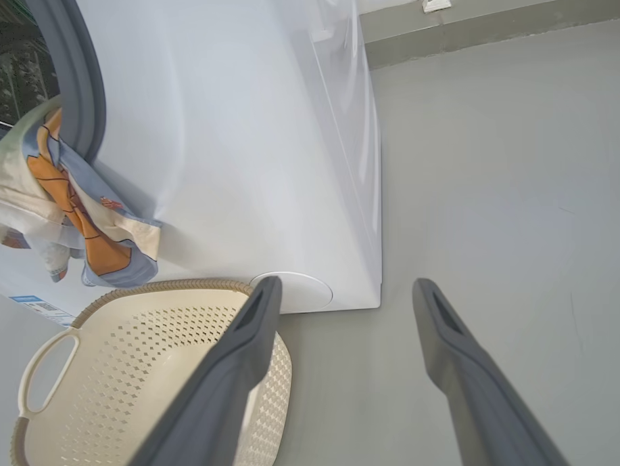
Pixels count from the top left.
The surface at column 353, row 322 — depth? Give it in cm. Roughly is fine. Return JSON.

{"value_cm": 45}

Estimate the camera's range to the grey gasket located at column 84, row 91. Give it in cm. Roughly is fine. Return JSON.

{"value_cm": 25}

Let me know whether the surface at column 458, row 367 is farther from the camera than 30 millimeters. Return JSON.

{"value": true}

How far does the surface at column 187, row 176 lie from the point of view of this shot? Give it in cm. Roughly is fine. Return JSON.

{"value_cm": 28}

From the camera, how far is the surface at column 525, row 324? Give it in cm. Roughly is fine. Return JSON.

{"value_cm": 37}

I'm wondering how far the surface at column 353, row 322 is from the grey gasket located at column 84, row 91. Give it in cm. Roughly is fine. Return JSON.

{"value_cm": 38}

